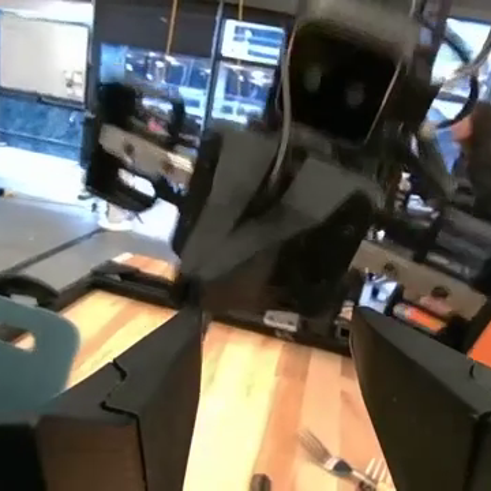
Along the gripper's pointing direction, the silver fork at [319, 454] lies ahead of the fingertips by 24.9 centimeters.
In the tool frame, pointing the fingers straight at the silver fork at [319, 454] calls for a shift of 7.2 centimeters to the right and 29.0 centimeters down.
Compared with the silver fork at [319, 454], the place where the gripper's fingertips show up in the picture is higher.
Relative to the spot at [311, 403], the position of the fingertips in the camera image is higher.
